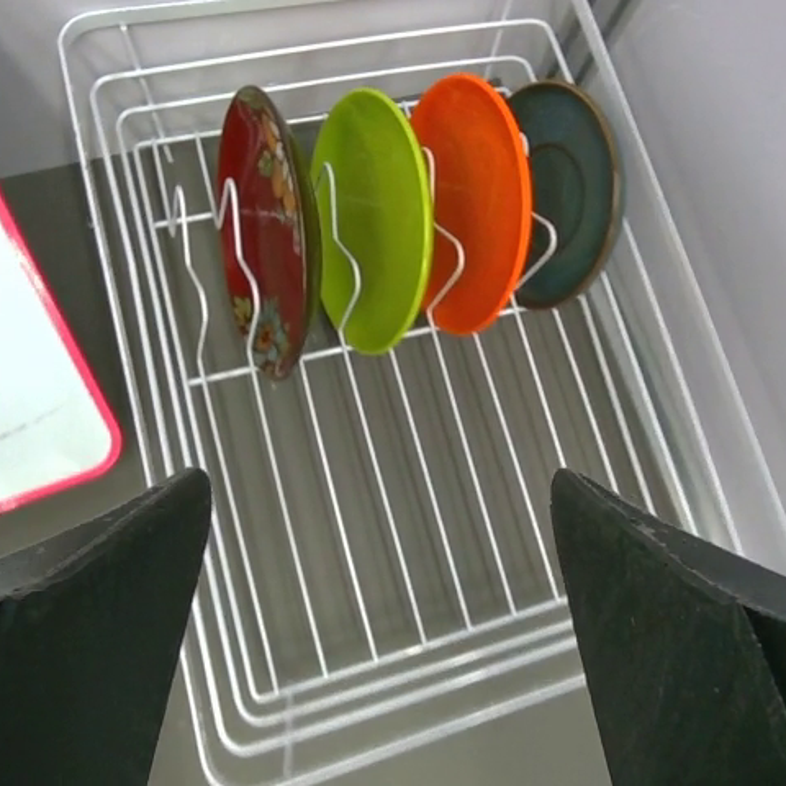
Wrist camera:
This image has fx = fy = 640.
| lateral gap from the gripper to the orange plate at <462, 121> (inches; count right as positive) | 2 |
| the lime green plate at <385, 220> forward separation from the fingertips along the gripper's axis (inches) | 9 |
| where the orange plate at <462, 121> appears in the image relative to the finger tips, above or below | above |
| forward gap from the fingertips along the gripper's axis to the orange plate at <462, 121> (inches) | 11 |
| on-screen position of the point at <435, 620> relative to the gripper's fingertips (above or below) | below |
